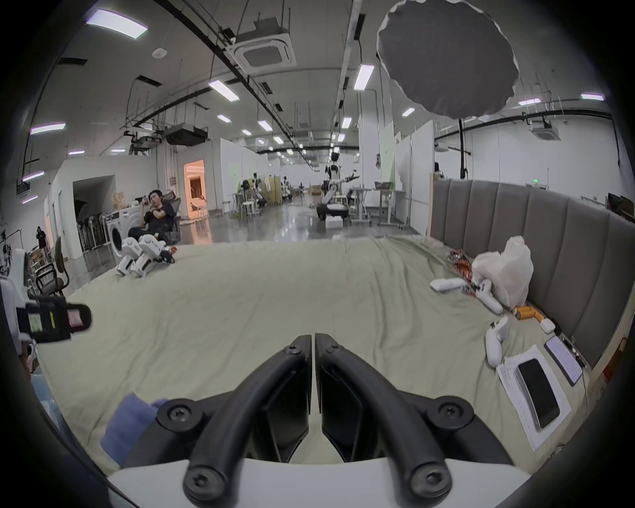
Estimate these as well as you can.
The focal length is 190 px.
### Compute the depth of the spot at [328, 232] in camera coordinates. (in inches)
130.5

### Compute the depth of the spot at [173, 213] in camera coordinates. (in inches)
75.3

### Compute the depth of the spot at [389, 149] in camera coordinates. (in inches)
134.1

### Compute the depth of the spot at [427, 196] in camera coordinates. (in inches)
94.7

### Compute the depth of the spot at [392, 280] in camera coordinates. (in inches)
22.3

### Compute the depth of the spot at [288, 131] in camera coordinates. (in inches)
252.4

